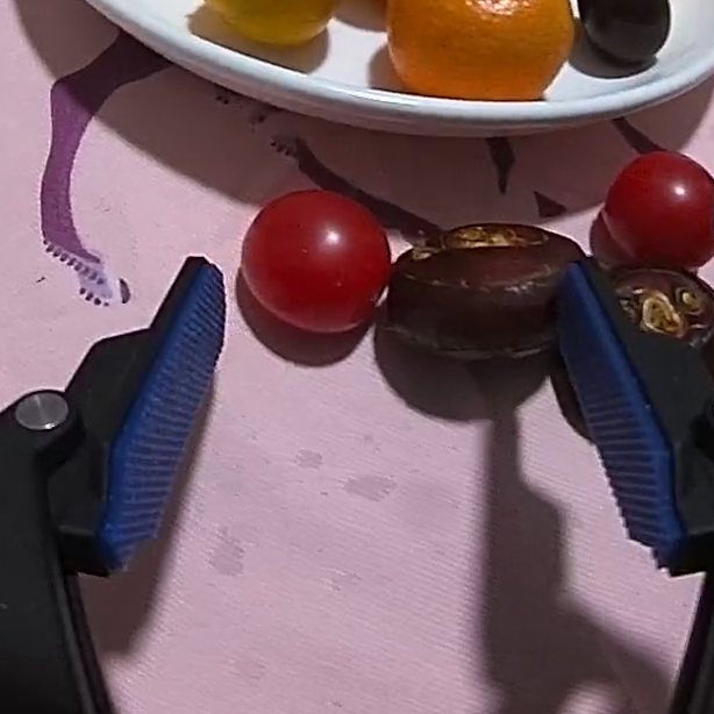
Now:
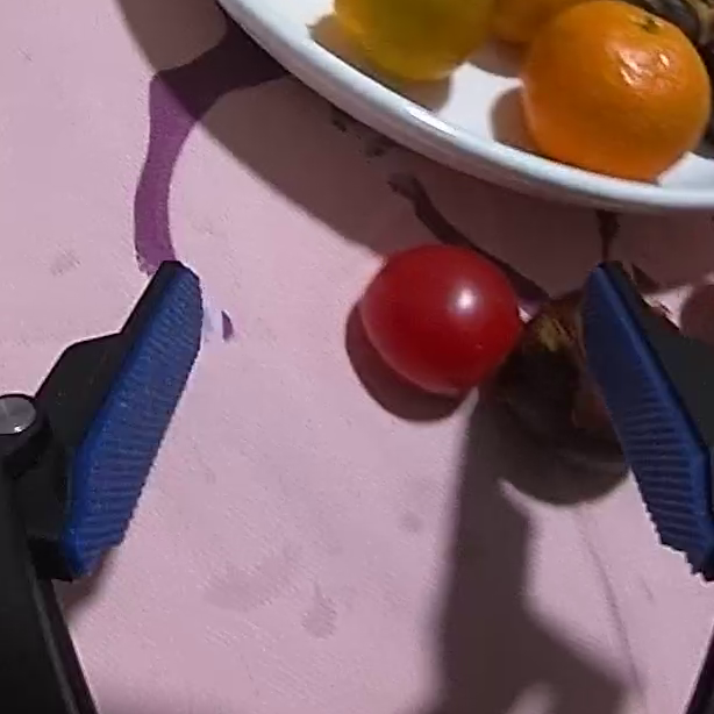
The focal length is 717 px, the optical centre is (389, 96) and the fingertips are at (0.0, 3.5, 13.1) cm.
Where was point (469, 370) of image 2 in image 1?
[341, 304]
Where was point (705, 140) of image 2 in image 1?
[595, 57]
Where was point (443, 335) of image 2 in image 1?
[310, 273]
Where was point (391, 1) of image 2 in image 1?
out of view
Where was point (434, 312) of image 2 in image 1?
[301, 252]
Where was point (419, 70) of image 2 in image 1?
[285, 36]
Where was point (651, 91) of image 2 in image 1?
[497, 12]
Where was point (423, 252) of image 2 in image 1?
[290, 199]
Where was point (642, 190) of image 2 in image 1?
[521, 108]
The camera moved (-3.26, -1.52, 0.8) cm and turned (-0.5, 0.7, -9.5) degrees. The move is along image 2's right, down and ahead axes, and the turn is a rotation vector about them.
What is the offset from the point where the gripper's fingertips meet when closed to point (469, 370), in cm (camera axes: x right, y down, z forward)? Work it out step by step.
Same point in image 1: (341, 304)
Lens distortion: large, but it has little effect on this depth
With the camera's turn undone = (341, 304) rotated by (0.5, -0.7, 9.5) degrees = (299, 286)
Parallax in x = 299 - 469 = -170 px
Pixels from centre = 299 - 389 = -90 px
Depth = (focal length × move right - pixels from centre × move ahead) / parallax = (717 × (-3.26) - (-90) × 0.8) / (-170) = (-2337.42 - (-72)) / (-170) = -2265.42 / (-170) = 13.3 cm
Right of the camera ≈ 1.6 cm
Down from the camera ≈ 5.4 cm
From the fingertips = (right, down, depth) - fingertips = (1.6, 5.4, 13.3) - (0.0, 3.5, 13.1) = (1.6, 1.9, 0.2) cm
Would closing now pinch that exact spot? no
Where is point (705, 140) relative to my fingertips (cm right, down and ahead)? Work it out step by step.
Same point in image 1: (595, 57)
Lens distortion: too large to triangulate
Estimated depth ≈ 20.1 cm
Right of the camera ≈ 9.5 cm
Down from the camera ≈ 1.3 cm
From the fingertips = (right, down, depth) - fingertips = (9.5, 1.3, 20.1) - (0.0, 3.5, 13.1) = (9.5, -2.2, 7.0) cm
Would closing now pinch that exact spot? no
